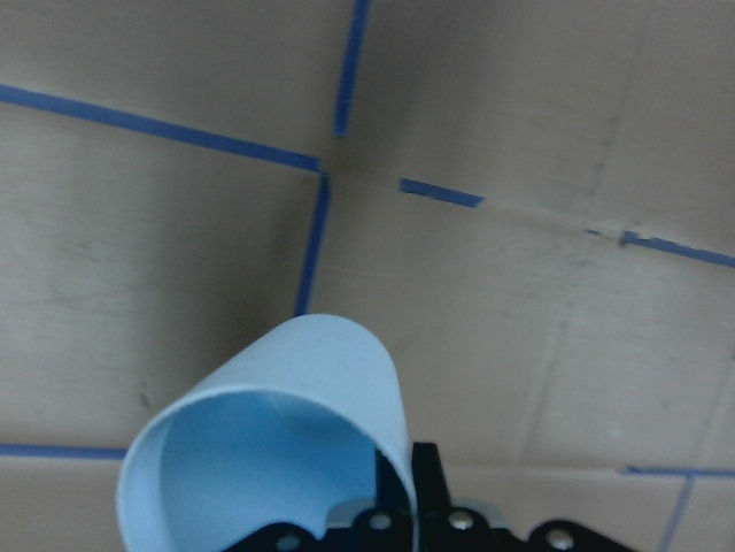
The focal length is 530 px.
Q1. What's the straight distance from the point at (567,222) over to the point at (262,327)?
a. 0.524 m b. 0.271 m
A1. b

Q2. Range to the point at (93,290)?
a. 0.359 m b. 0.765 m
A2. a

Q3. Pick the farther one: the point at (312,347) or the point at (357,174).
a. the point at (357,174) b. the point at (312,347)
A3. a

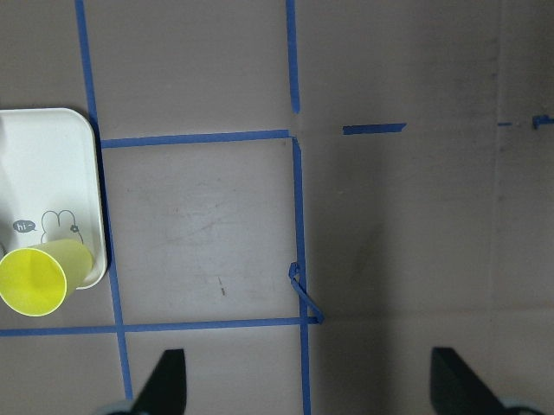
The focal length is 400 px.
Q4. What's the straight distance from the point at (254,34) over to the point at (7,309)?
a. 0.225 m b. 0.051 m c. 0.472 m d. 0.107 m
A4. c

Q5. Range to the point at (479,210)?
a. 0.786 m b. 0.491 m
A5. b

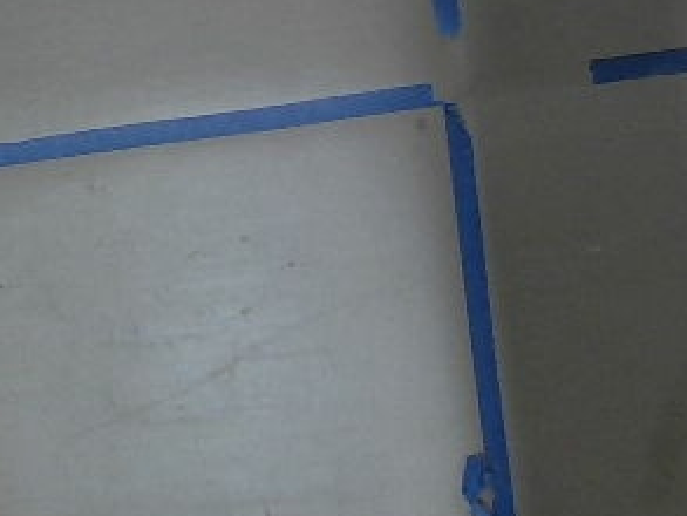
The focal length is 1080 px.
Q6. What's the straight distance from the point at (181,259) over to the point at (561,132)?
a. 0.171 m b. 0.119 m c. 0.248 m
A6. a

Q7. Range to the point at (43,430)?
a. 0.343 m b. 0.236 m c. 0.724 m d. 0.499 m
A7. d

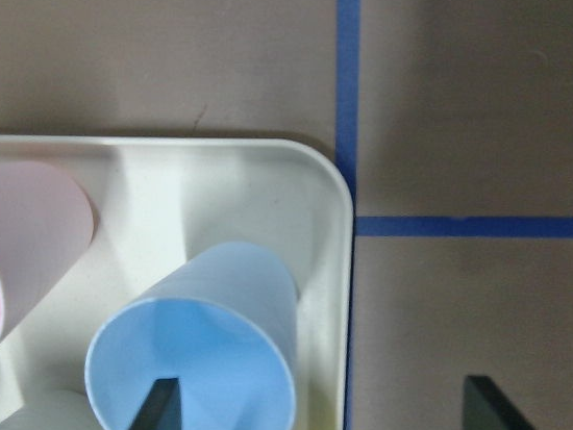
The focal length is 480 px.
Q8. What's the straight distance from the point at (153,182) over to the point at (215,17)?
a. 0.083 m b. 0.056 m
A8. a

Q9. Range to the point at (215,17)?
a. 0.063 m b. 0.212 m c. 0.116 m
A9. b

